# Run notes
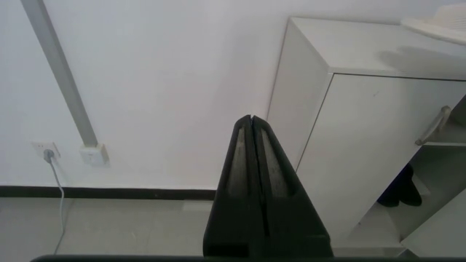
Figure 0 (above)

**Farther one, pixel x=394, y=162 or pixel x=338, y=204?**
Checking pixel x=394, y=162 against pixel x=338, y=204, the farther from the camera turns out to be pixel x=338, y=204.

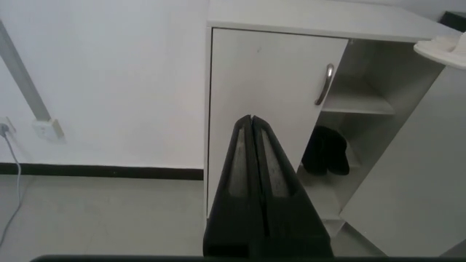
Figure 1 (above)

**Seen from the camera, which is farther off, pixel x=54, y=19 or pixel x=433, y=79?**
Between pixel x=54, y=19 and pixel x=433, y=79, the more distant from the lens is pixel x=54, y=19.

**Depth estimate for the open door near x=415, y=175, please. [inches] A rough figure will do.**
The depth of the open door near x=415, y=175 is 26 in.

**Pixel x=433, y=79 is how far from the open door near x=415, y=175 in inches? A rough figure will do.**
The segment joining the open door near x=415, y=175 and pixel x=433, y=79 has a length of 10 in.

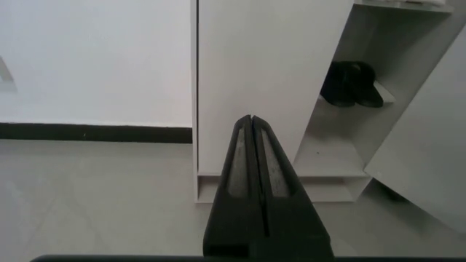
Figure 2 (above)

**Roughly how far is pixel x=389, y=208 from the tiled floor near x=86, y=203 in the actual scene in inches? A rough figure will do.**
Taking depth into account, pixel x=389, y=208 and the tiled floor near x=86, y=203 are 40 in apart.

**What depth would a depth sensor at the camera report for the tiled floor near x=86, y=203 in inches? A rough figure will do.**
The range from the camera to the tiled floor near x=86, y=203 is 29 in.

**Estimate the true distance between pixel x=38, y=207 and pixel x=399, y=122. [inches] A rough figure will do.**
The straight-line distance between pixel x=38, y=207 and pixel x=399, y=122 is 41 in.

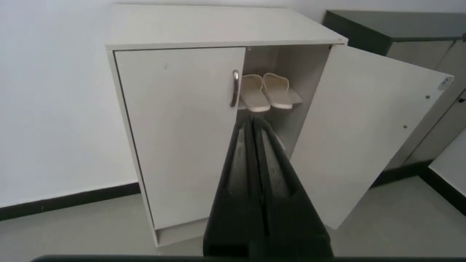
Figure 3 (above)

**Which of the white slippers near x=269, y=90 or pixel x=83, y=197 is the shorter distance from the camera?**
Looking at the white slippers near x=269, y=90 and pixel x=83, y=197, what sits nearer the lens is the white slippers near x=269, y=90.

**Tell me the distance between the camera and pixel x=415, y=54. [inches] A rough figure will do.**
The distance from the camera to pixel x=415, y=54 is 28 in.

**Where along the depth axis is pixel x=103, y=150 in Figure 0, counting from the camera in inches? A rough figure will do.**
Measured from the camera, pixel x=103, y=150 in Figure 0 is 34 in away.

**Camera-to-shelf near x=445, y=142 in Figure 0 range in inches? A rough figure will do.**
The shelf near x=445, y=142 in Figure 0 sits 24 in from the camera.

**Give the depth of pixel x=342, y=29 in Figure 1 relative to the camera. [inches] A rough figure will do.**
The photo places pixel x=342, y=29 in Figure 1 at a depth of 17 in.

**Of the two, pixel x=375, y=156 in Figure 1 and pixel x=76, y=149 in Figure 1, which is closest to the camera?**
Of pixel x=76, y=149 in Figure 1 and pixel x=375, y=156 in Figure 1, the one nearer the lens is pixel x=375, y=156 in Figure 1.

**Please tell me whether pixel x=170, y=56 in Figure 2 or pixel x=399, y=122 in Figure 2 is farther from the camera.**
Comparing how far pixel x=170, y=56 in Figure 2 and pixel x=399, y=122 in Figure 2 are from the camera, the farther is pixel x=170, y=56 in Figure 2.

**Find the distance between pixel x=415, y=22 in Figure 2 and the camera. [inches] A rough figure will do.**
The camera sees pixel x=415, y=22 in Figure 2 at a depth of 23 in.

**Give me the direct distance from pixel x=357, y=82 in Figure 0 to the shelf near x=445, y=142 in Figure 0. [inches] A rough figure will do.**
Taking depth into account, pixel x=357, y=82 in Figure 0 and the shelf near x=445, y=142 in Figure 0 are 16 in apart.

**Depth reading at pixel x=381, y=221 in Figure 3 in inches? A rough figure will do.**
From the lens, pixel x=381, y=221 in Figure 3 is about 47 in away.

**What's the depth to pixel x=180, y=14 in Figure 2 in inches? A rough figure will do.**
The scene depth at pixel x=180, y=14 in Figure 2 is 26 in.

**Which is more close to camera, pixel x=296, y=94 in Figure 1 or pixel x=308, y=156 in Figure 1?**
Between pixel x=296, y=94 in Figure 1 and pixel x=308, y=156 in Figure 1, the one that comes first in depth is pixel x=296, y=94 in Figure 1.

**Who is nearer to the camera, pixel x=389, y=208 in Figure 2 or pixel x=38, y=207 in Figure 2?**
When pixel x=389, y=208 in Figure 2 and pixel x=38, y=207 in Figure 2 are compared by distance to the camera, the closer is pixel x=38, y=207 in Figure 2.

